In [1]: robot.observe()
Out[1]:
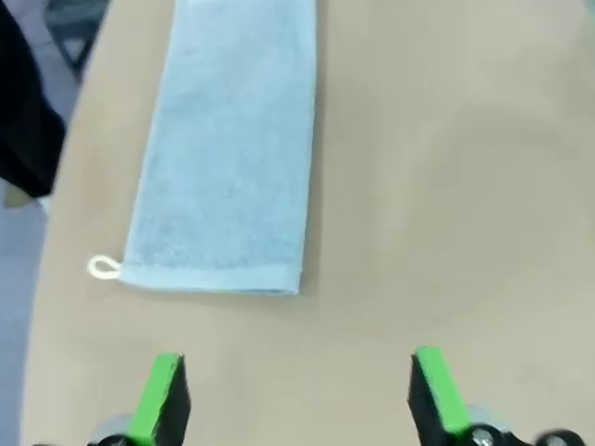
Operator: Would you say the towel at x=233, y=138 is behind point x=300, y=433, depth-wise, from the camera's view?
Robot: Yep
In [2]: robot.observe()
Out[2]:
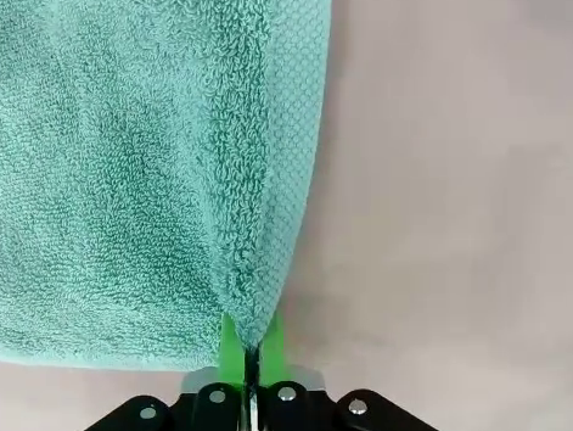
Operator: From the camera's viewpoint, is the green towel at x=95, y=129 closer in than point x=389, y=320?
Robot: Yep
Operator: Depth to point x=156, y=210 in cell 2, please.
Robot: 142 mm
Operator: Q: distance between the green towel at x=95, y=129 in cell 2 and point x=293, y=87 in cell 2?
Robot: 66 mm
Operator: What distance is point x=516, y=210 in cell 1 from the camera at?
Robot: 412 mm
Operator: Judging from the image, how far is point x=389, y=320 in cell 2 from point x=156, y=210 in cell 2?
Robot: 94 mm
